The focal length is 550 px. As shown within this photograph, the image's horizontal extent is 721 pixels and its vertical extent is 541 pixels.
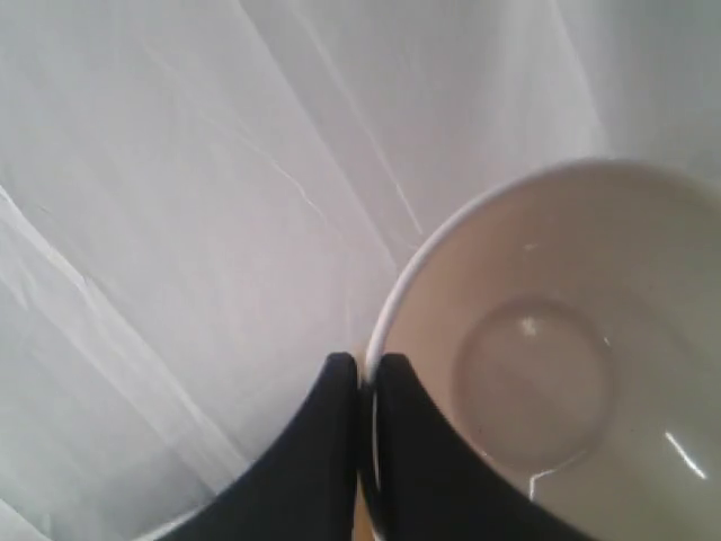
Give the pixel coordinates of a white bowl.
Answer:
[563,361]

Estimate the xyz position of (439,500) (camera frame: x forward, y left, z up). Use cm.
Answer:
(6.6, -1.0, -3.0)

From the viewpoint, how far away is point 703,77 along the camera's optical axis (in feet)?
1.890

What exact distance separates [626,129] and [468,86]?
183 millimetres

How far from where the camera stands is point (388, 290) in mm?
627

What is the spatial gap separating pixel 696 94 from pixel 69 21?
1.998ft

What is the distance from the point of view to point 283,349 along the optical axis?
64.0cm

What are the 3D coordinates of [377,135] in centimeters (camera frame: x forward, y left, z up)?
(55.2, -1.9, 10.9)

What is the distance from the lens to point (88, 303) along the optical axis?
585 millimetres

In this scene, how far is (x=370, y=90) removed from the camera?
534mm

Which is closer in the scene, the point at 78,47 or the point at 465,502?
the point at 465,502

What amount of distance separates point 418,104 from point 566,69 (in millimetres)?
150

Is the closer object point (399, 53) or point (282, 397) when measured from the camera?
point (399, 53)

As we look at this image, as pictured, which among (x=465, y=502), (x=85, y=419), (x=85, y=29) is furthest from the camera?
(x=85, y=419)

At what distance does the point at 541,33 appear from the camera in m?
0.534

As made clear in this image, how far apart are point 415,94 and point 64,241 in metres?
0.375

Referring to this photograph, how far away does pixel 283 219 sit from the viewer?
57.4 centimetres

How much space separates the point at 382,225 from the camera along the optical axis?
59.3cm
